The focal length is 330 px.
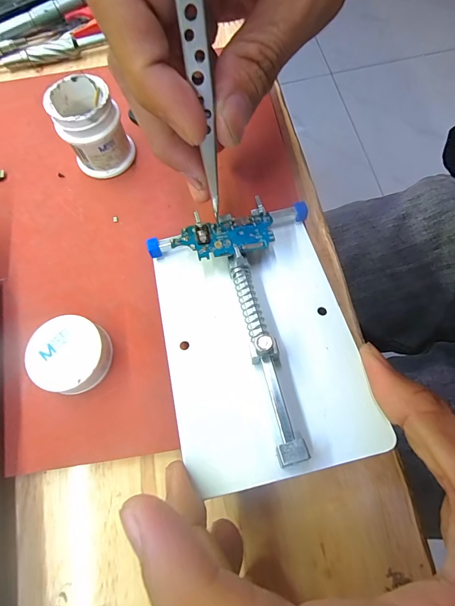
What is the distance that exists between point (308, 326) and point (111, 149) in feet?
0.464

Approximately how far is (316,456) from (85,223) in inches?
6.46

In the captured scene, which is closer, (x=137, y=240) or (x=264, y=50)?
(x=264, y=50)

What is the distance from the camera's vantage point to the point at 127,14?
0.303ft

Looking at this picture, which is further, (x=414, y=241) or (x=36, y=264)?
(x=414, y=241)

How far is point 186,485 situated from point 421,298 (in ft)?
0.976

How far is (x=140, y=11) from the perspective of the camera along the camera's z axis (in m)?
0.093

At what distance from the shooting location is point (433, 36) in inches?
43.39

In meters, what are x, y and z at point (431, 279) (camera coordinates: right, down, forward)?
(0.194, -0.022, 0.317)

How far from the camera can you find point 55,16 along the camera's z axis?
24.8 cm

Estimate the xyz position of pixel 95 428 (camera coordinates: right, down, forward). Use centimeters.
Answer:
(-5.9, 5.6, 14.8)

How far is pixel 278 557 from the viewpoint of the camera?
0.440ft

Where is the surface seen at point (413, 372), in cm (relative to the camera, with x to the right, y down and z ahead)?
(17.0, 6.4, 30.4)

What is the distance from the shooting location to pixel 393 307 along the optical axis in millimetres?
324

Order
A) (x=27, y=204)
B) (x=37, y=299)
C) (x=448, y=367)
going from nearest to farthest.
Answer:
(x=37, y=299)
(x=27, y=204)
(x=448, y=367)

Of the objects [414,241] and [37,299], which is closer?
[37,299]

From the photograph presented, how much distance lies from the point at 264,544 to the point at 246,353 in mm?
78

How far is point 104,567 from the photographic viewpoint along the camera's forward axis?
0.447ft

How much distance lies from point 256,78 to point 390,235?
0.786 feet

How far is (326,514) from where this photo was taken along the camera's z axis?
0.455ft

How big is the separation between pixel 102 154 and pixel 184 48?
0.313ft

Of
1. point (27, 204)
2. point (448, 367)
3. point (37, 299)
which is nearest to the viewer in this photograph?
point (37, 299)

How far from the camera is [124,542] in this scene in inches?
5.46
